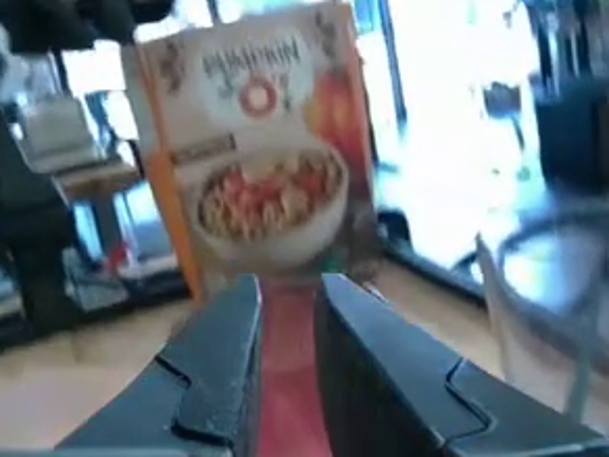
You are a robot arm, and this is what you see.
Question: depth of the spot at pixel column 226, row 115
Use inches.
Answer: 23 inches

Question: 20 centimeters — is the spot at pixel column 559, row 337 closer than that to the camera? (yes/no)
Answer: no

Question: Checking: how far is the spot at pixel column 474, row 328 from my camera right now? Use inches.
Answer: 21 inches

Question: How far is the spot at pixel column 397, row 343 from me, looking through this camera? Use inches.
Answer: 3 inches

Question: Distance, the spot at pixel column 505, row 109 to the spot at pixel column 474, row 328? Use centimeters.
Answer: 417 centimeters

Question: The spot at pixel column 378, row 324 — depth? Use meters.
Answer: 0.09 meters

